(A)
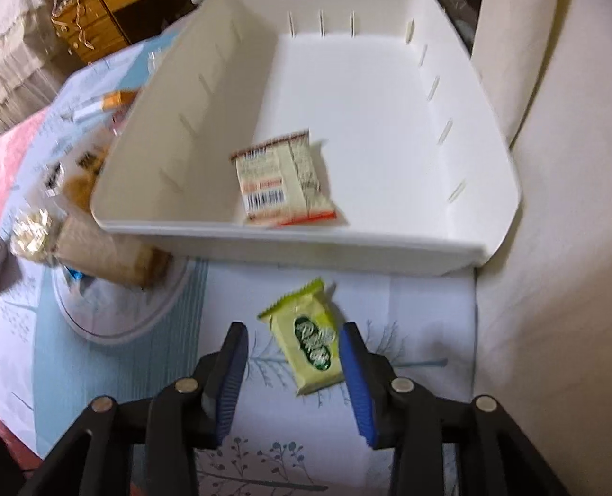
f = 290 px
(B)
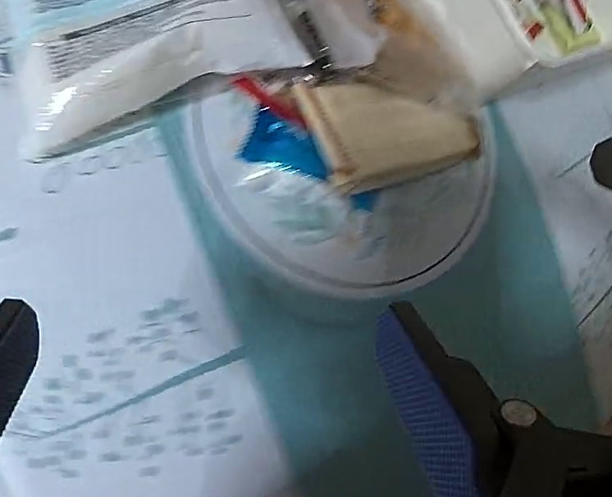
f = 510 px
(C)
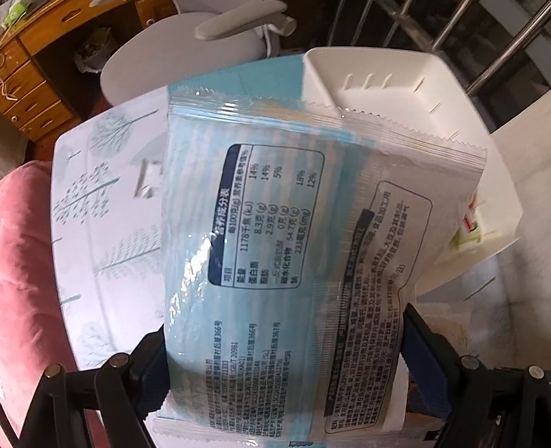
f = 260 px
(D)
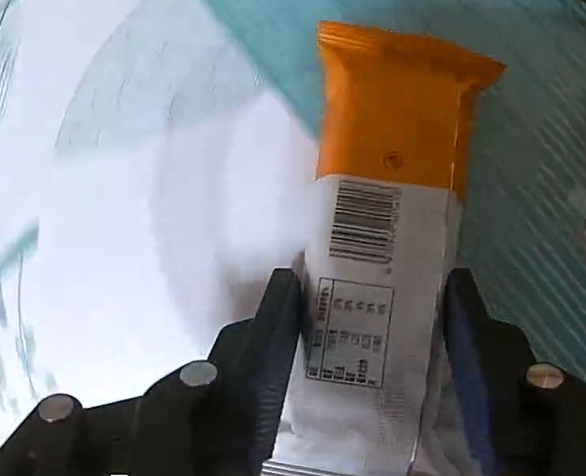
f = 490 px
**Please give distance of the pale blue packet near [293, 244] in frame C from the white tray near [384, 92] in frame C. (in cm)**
Approximately 41.7cm.

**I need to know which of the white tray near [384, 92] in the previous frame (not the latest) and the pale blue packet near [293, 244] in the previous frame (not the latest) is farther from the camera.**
The white tray.

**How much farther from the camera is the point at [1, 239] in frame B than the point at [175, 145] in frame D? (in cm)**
9.5cm.

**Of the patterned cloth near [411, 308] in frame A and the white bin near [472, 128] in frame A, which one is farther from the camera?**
The patterned cloth.

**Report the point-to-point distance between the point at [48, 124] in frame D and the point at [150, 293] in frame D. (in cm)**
Approximately 6.0cm.

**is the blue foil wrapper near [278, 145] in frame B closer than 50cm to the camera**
Yes.

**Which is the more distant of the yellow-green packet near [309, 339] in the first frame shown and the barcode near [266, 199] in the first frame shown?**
The barcode.

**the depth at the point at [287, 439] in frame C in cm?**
Approximately 8.2cm.

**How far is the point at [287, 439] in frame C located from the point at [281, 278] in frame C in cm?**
Approximately 7.0cm.

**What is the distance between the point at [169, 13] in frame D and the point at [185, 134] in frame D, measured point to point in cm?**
Approximately 4.0cm.

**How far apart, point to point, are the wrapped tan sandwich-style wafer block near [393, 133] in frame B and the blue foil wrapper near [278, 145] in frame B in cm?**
Approximately 6.2cm.

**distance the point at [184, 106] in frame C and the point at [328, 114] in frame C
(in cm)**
Approximately 4.6cm.

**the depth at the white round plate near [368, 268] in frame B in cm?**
Approximately 28.6cm.

